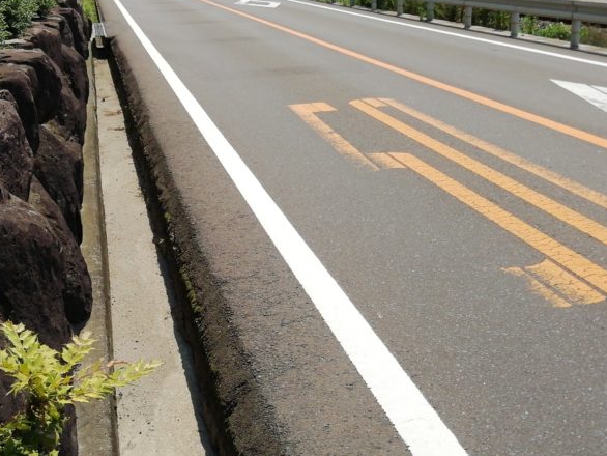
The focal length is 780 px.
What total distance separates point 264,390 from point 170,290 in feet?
6.47

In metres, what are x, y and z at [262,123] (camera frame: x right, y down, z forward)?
(-0.40, -1.03, 7.74)

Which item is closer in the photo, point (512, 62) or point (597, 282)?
point (597, 282)

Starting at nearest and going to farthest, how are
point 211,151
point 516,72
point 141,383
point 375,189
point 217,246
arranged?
point 141,383
point 217,246
point 375,189
point 211,151
point 516,72

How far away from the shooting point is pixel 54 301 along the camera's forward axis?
12.1 feet

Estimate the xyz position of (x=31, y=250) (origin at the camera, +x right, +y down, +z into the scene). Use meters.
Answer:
(-1.19, 0.10, 3.52)

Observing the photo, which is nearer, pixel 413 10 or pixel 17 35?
pixel 17 35

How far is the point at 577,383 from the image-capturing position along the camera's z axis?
3.03 metres

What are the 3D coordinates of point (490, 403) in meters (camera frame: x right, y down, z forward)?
(0.71, 0.66, 2.95)

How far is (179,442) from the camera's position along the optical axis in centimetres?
347

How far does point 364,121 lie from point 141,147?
88.9 inches

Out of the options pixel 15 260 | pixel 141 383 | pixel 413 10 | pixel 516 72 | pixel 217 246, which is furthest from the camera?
pixel 413 10

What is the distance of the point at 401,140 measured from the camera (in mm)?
6789

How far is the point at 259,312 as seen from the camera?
380cm

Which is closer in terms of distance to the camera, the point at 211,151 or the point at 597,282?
the point at 597,282

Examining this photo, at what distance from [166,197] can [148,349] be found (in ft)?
5.82

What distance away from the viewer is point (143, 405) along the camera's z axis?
377 cm

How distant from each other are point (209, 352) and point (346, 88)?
6206mm

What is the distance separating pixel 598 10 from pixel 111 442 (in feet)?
36.9

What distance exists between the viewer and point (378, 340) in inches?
136

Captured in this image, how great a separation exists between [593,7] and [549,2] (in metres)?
1.25

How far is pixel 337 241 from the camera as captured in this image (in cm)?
461

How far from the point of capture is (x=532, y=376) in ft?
10.1
